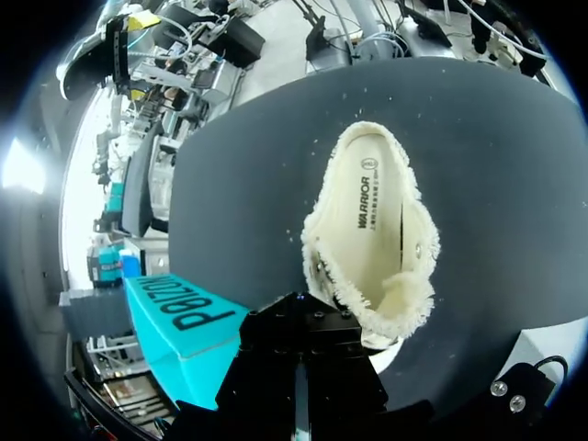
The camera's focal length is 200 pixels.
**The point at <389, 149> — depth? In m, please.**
0.15 m

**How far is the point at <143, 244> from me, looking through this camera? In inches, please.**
38 in

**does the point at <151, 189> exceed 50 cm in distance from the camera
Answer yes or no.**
Yes

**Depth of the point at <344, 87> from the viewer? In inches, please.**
9 in

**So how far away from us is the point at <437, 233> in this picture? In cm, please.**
16 cm

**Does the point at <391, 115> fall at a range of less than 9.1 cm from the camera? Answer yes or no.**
No

